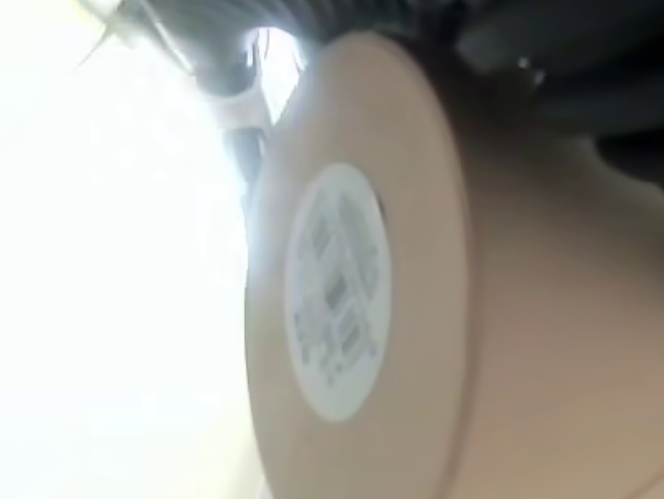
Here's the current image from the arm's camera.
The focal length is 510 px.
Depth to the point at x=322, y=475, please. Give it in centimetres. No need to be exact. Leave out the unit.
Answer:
9
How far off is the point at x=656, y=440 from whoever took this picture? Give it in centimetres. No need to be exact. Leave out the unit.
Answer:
7
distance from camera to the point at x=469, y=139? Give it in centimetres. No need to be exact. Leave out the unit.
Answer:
7
